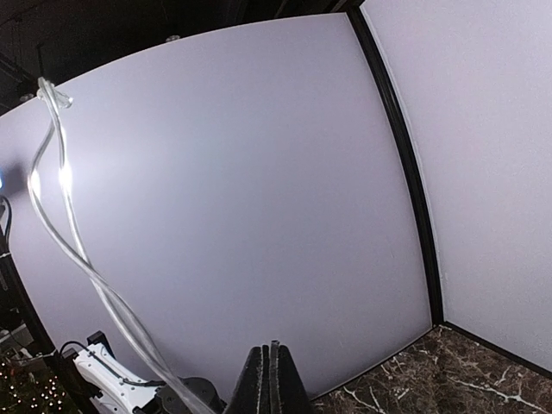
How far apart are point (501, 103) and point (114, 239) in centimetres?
81.5

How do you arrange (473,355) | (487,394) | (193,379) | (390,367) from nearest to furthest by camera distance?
(193,379), (487,394), (473,355), (390,367)

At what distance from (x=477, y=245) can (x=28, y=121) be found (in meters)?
1.07

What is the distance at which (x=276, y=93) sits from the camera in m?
0.63

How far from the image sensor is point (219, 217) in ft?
2.01

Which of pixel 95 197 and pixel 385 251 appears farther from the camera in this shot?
pixel 385 251

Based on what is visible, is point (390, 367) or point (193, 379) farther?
point (390, 367)

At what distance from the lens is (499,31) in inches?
13.49

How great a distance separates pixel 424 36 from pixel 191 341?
86.0 centimetres

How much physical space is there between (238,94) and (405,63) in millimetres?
412

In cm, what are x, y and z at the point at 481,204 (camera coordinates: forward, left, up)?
(53.6, -47.3, 0.6)

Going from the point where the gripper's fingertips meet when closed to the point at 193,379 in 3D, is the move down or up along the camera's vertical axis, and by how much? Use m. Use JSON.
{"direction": "down", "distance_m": 0.127}

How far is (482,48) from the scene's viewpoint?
395 millimetres

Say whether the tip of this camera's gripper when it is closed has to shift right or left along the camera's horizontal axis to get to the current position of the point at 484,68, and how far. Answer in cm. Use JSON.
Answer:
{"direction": "right", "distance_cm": 40.8}

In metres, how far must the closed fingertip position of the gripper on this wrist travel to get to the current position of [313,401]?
0.71

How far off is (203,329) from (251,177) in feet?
1.16

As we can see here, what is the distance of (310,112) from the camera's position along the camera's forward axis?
0.65 meters

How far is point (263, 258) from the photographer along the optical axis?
0.64 metres

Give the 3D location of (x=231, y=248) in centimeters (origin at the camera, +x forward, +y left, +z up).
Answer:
(62.2, 7.7, -8.7)

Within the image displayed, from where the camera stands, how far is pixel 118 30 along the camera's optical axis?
2.19m

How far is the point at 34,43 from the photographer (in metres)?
1.85

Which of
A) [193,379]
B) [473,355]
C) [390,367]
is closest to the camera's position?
[193,379]

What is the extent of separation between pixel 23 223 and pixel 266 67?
0.66 meters

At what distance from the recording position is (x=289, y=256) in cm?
65.6

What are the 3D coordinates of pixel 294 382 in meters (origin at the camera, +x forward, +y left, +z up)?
(0.069, -0.007, -0.047)

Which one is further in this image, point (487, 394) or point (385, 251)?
point (385, 251)

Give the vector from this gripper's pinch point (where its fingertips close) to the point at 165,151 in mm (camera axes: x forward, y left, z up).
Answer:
(483, 212, 168)
